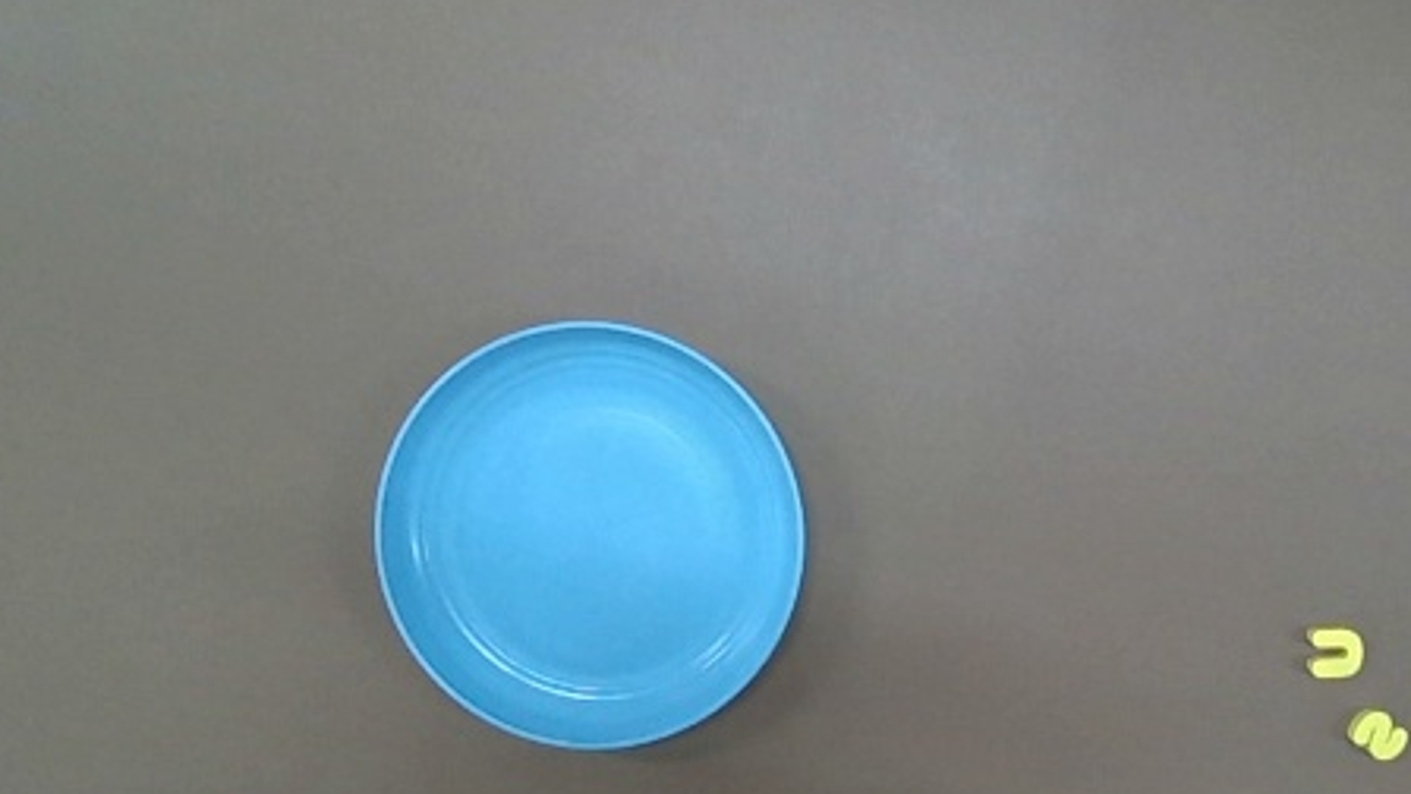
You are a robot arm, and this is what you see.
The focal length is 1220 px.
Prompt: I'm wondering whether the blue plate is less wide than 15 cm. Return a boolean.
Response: false

